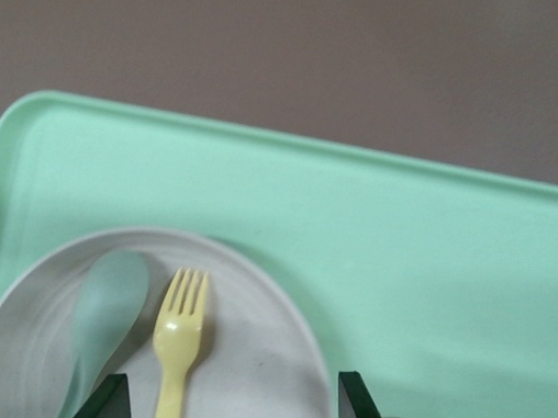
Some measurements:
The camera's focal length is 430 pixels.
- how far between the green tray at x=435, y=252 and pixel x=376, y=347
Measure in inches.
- 2.4 inches
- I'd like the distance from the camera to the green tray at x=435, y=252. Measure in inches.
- 9.2 inches
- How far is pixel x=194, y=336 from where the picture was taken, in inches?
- 8.8 inches
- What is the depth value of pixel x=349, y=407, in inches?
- 5.1 inches
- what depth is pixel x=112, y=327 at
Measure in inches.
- 8.5 inches
